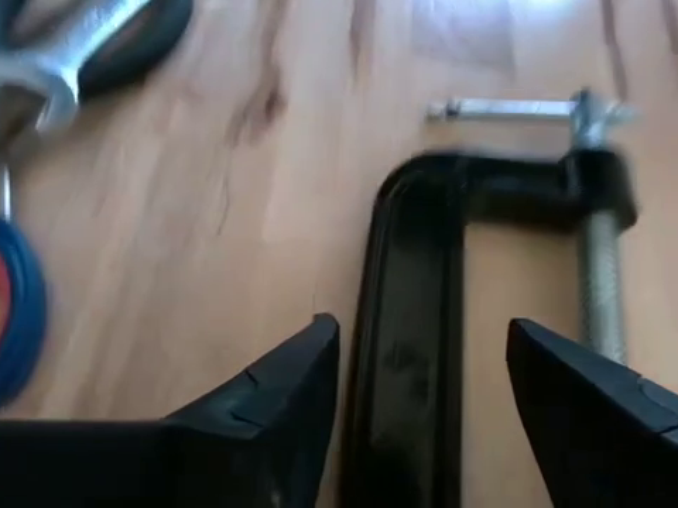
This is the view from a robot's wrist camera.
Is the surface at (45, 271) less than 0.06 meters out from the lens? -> No.
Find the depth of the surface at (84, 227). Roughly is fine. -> Roughly 0.14 meters.
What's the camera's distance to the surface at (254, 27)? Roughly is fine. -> Roughly 0.18 meters.
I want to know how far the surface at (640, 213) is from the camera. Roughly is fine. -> Roughly 0.15 meters.
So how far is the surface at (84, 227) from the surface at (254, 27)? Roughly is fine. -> Roughly 0.10 meters.
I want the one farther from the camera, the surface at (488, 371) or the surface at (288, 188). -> The surface at (288, 188).
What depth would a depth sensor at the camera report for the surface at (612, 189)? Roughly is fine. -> Roughly 0.13 meters.
